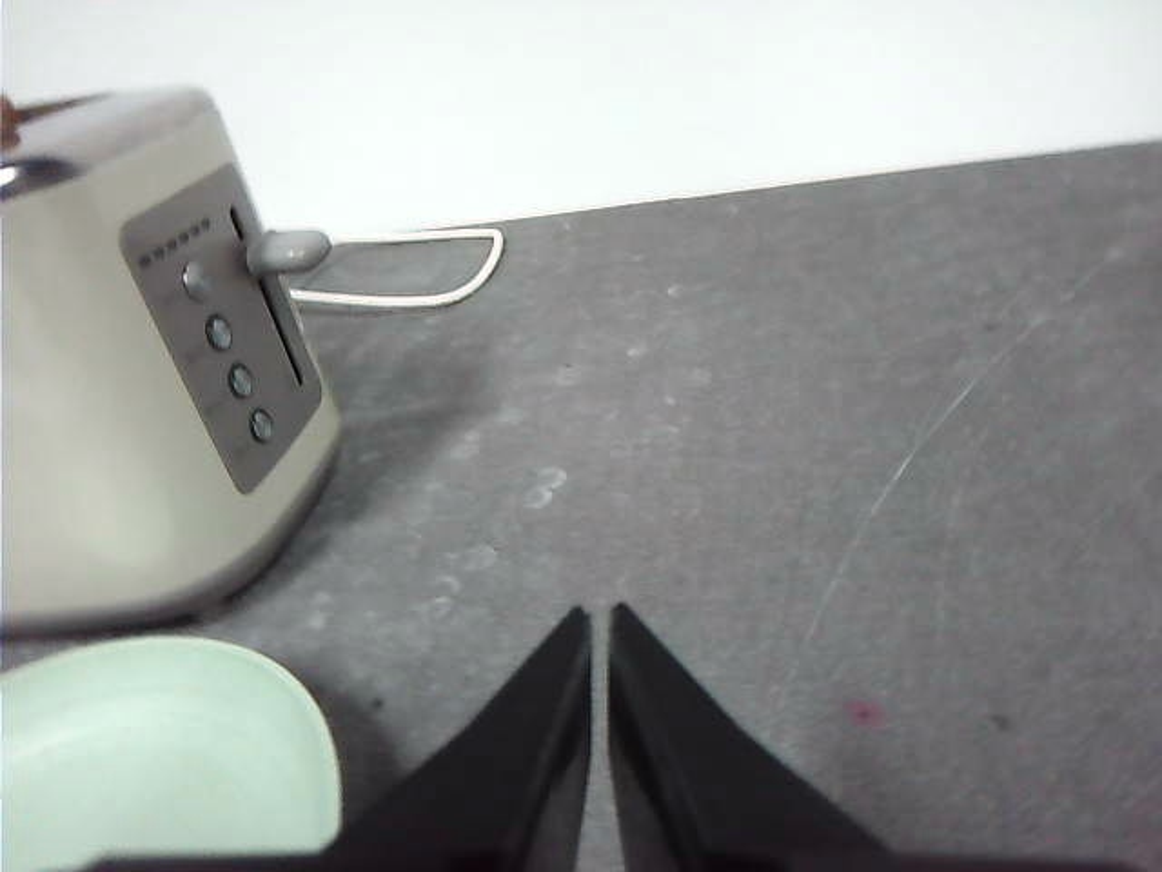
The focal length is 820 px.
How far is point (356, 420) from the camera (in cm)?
46.6
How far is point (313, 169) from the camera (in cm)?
74.2
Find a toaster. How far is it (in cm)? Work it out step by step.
Pixel: (171, 418)
Edge pixels: (169, 89), (169, 616)
Apparent span = 616 − 89 = 527 px
Actual span ≈ 20.4 cm
Depth = focal length × actual span / apparent span = 820 × 20.4 / 527 = 31.7 cm
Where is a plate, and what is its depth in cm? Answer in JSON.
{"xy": [155, 743], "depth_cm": 28.1}
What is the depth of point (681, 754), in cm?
7.9
